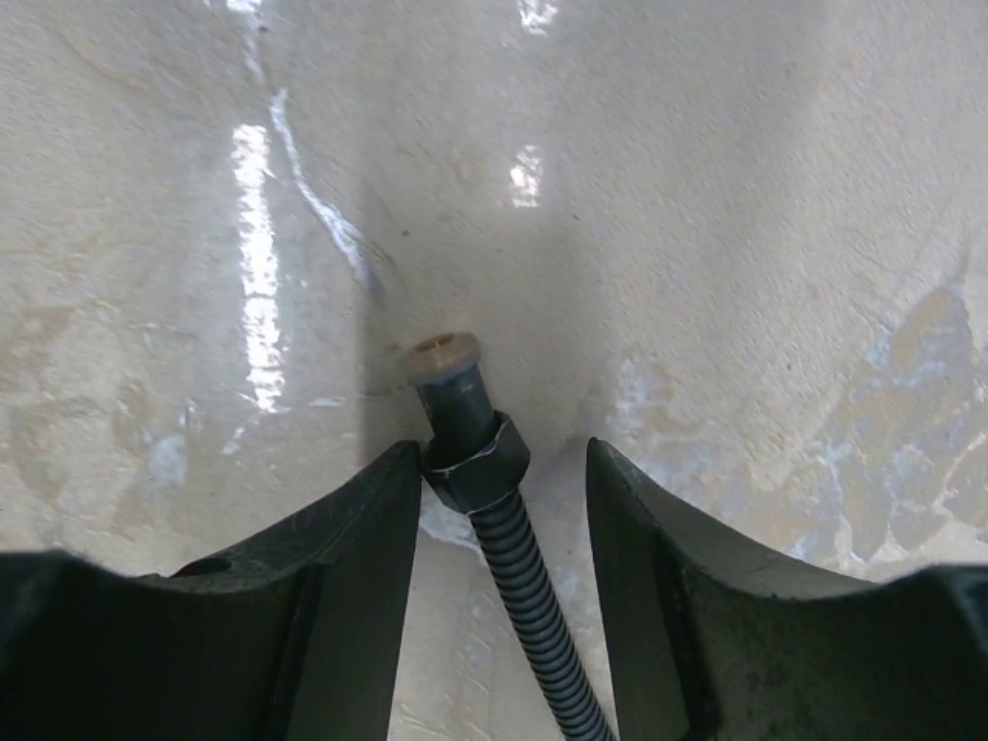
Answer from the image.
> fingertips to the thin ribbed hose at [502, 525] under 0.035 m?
Yes.
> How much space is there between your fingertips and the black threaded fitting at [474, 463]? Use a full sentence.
Measured at the fingertips, my distance to the black threaded fitting at [474, 463] is 0.014 m.
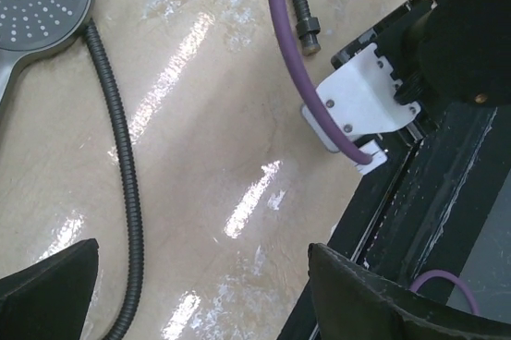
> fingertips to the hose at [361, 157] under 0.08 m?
No.
